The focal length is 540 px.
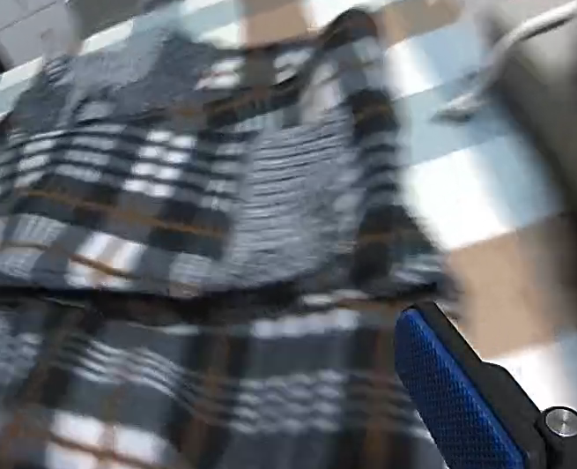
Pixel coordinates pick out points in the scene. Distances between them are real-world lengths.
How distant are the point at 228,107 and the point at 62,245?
0.155 metres

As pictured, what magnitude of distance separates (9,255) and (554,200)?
28.9cm

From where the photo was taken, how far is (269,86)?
0.367 meters

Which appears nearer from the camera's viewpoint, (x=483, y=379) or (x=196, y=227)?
(x=483, y=379)

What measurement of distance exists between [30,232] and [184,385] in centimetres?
12.1

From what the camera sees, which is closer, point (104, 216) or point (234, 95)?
point (104, 216)

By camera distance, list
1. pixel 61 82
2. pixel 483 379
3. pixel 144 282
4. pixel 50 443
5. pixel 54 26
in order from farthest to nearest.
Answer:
pixel 54 26 > pixel 61 82 > pixel 144 282 > pixel 50 443 > pixel 483 379

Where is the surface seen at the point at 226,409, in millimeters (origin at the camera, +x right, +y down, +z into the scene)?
(-24, 77, 229)

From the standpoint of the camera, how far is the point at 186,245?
0.264 metres

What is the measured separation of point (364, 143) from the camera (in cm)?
27.5

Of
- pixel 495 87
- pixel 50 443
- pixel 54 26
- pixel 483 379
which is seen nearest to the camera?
pixel 483 379

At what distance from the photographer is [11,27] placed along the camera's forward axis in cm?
137.1

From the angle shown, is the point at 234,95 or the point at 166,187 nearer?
the point at 166,187

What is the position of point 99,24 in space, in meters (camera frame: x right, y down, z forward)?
(-0.444, -0.501, 1.175)

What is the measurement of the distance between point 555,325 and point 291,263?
126 mm

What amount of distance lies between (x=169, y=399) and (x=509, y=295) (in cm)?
15.5

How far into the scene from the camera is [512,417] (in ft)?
0.263

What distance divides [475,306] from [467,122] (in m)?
0.122

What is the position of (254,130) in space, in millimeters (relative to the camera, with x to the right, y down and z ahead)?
(-20, -60, 314)

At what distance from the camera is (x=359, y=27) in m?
0.318

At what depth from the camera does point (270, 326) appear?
9.89 inches

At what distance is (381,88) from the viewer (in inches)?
11.47

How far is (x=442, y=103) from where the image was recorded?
1.069 ft
